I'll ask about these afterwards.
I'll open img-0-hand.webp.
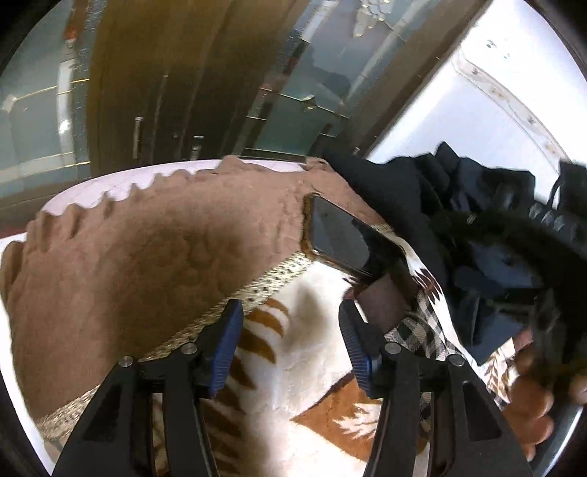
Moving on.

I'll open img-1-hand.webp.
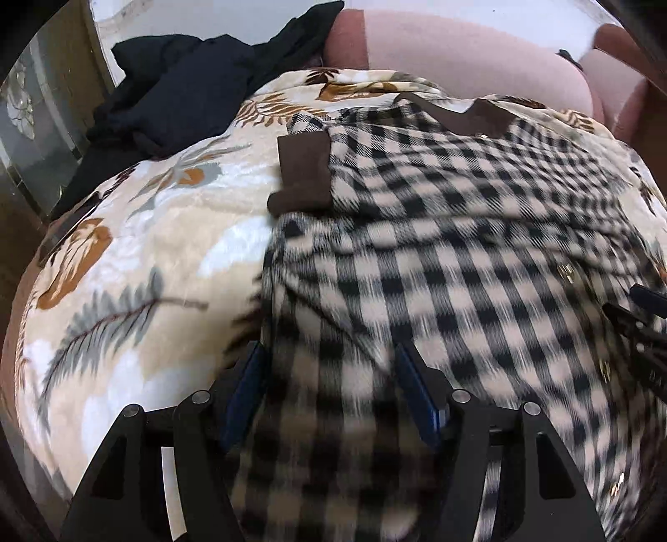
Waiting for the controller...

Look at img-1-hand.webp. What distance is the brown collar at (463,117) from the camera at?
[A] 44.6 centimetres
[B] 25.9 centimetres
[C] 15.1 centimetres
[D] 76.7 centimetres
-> B
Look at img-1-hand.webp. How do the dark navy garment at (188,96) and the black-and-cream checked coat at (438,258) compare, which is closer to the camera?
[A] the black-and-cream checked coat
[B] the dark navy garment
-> A
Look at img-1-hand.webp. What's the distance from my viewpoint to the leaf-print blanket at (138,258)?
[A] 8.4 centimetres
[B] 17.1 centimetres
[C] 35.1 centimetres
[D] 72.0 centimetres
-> B
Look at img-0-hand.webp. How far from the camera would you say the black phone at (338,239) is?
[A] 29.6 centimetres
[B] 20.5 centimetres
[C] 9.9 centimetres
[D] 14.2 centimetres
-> B
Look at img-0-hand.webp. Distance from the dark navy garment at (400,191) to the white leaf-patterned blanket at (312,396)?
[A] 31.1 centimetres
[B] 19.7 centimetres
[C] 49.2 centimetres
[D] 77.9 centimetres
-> A
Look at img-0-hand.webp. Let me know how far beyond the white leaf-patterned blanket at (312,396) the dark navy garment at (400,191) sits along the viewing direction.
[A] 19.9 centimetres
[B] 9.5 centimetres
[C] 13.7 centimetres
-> A
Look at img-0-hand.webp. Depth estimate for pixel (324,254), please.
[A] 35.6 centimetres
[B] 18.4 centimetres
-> B
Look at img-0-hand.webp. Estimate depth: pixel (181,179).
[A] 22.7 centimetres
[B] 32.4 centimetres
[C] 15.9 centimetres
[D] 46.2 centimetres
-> C
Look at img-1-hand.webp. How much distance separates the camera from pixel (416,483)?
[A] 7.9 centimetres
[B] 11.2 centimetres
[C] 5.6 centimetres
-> A
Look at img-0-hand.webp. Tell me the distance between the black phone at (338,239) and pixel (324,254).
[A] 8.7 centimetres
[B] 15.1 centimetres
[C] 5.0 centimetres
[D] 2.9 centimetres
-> D
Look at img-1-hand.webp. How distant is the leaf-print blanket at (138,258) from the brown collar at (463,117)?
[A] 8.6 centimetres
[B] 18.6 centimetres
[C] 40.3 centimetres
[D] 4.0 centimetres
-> C
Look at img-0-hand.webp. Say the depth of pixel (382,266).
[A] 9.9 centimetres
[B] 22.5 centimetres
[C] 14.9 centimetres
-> B
